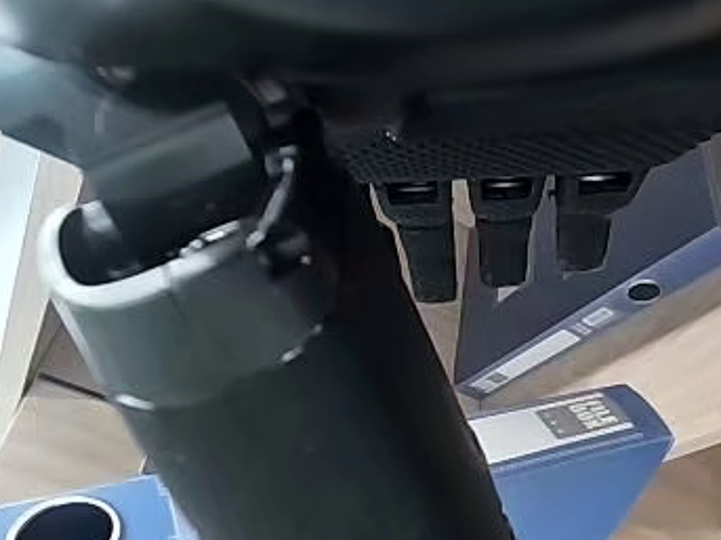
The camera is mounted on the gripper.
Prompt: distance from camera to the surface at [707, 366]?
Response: 0.390 m.

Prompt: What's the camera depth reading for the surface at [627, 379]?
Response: 0.443 m.

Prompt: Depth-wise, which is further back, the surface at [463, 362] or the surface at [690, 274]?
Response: The surface at [463, 362].

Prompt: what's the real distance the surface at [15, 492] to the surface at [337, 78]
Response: 0.423 m.

